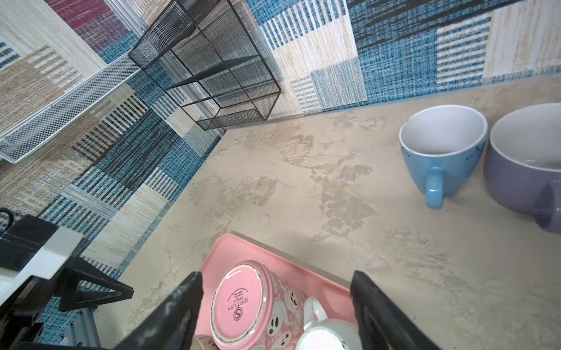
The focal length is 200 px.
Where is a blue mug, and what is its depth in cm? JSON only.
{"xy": [443, 136], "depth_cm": 27.0}
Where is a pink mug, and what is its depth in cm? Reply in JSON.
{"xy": [258, 305], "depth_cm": 20.5}
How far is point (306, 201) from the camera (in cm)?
40.8
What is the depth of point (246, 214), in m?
0.48
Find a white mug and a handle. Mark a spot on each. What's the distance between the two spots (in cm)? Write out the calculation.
White mug: at (328, 333), depth ≈ 17.2 cm
Handle: at (435, 176), depth ≈ 22.2 cm
Offset in the image plane ≈ 18.5 cm
Depth offset = 22.2 − 17.2 = 5.0 cm
Straight-line distance = √(offset in the image plane² + depth offset²) = √(18.5² + 5.0²) = 19.2 cm
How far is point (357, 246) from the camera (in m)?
0.30
